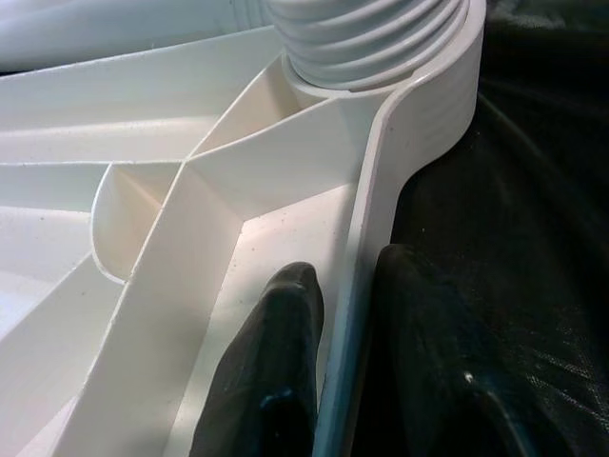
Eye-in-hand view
**Question:** Please report the distance between the lens and the spot at (282, 297).
1) 28.8 centimetres
2) 7.7 centimetres
3) 14.9 centimetres
4) 55.6 centimetres
**Answer:** 2) 7.7 centimetres

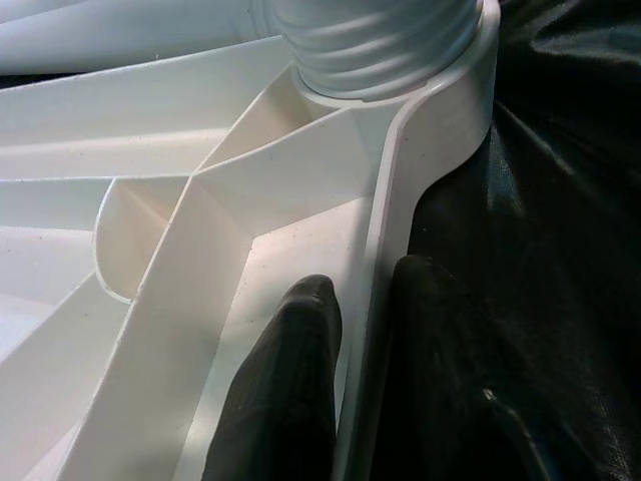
**Question:** Please report the distance between the lens and the spot at (164, 152).
1) 21.1 centimetres
2) 169.9 centimetres
3) 42.3 centimetres
4) 84.8 centimetres
**Answer:** 1) 21.1 centimetres

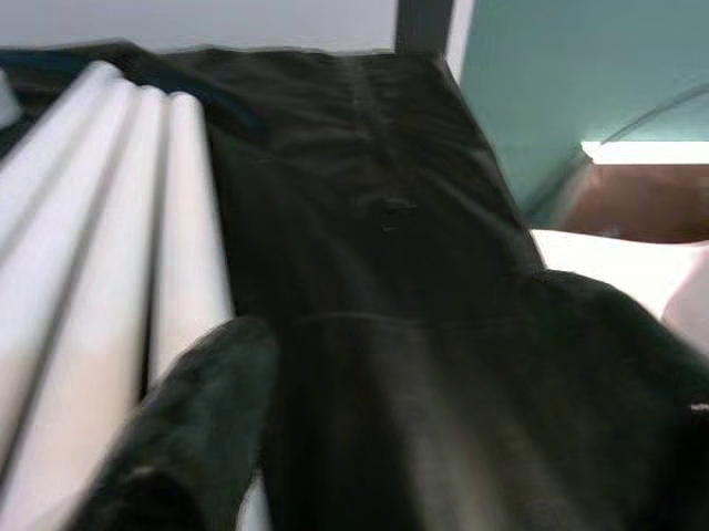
**Question:** Please report the distance between the lens and the spot at (625, 405).
1) 13.2 centimetres
2) 6.4 centimetres
3) 56.0 centimetres
4) 27.2 centimetres
**Answer:** 2) 6.4 centimetres

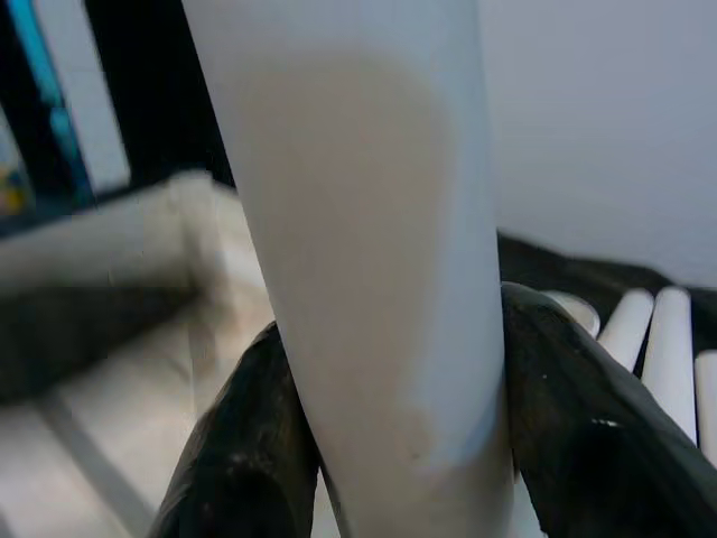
**Question:** Please report the distance between the lens and the spot at (404, 509).
1) 4.1 centimetres
2) 2.5 centimetres
3) 11.2 centimetres
4) 6.8 centimetres
**Answer:** 4) 6.8 centimetres

